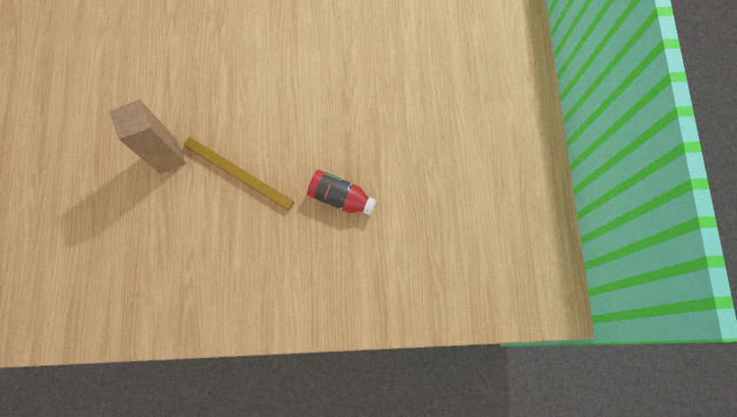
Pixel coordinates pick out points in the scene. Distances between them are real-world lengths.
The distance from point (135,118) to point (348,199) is 37cm.
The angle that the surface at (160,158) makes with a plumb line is 0°.
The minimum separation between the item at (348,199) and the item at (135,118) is 24cm.
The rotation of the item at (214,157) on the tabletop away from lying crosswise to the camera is 32°.
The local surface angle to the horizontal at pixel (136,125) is 0°.
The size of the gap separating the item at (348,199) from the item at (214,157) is 3cm.
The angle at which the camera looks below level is 76°.
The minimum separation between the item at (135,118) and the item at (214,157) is 1cm.
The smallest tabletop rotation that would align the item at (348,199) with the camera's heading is 66°.
